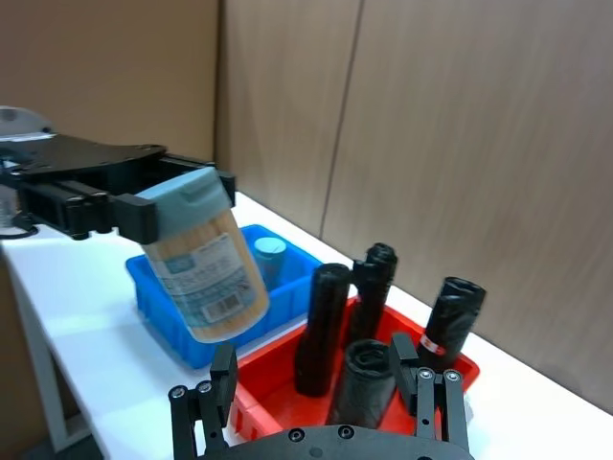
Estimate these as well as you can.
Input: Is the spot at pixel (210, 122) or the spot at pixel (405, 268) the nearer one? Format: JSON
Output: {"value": "spot at pixel (405, 268)"}
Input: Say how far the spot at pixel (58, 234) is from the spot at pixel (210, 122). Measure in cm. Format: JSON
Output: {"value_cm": 43.5}
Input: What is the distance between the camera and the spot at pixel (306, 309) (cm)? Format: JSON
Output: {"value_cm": 57.2}
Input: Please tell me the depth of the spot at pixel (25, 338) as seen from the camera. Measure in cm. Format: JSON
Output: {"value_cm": 78.8}
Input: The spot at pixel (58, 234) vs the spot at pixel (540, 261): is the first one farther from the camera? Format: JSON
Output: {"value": true}
